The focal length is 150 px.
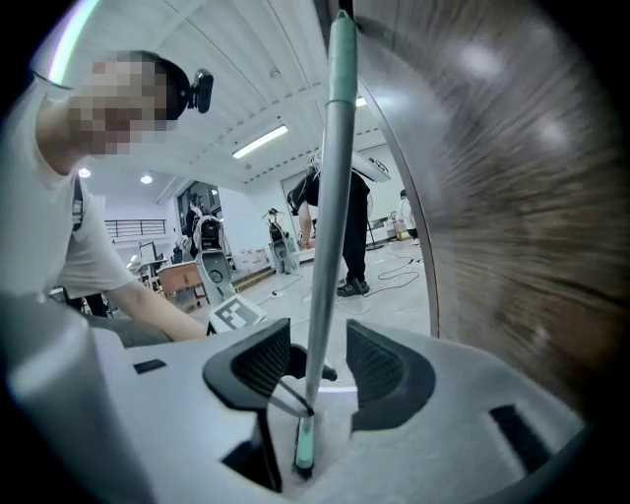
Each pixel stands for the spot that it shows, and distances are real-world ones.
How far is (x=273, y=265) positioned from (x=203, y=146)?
11.783 feet

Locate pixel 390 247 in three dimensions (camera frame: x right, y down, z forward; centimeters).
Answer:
(150.9, 0.0, 281.4)

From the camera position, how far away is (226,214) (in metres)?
4.90

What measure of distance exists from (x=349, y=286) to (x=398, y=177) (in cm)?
377.8

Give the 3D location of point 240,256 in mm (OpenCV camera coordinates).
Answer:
(-2178, 258, 4068)

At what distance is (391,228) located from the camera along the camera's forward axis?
356.0 cm

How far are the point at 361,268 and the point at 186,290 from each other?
8.896 feet

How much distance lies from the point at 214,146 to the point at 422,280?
13.184 feet

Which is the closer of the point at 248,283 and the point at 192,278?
the point at 192,278

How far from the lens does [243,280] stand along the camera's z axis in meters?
3.11

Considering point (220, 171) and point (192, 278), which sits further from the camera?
point (220, 171)

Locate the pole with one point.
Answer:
[325,245]

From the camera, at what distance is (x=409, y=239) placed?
2.93 m

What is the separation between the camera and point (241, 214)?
4729 mm

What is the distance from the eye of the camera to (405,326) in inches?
23.91

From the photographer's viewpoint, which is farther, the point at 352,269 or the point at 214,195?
the point at 214,195

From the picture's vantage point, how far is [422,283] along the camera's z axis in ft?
3.12

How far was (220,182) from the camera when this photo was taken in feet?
11.29
